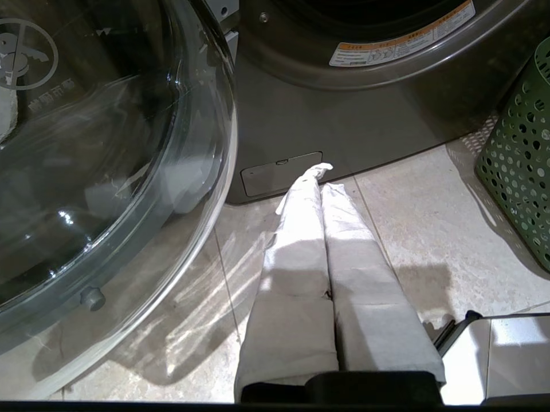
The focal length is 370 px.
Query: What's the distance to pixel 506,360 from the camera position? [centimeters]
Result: About 45.4cm
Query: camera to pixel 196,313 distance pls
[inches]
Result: About 30.2in
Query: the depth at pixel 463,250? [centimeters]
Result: About 79.3cm
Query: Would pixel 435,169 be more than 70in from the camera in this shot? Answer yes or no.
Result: No
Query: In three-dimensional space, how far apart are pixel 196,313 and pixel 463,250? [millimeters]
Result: About 582mm
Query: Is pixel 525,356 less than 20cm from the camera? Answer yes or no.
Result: No
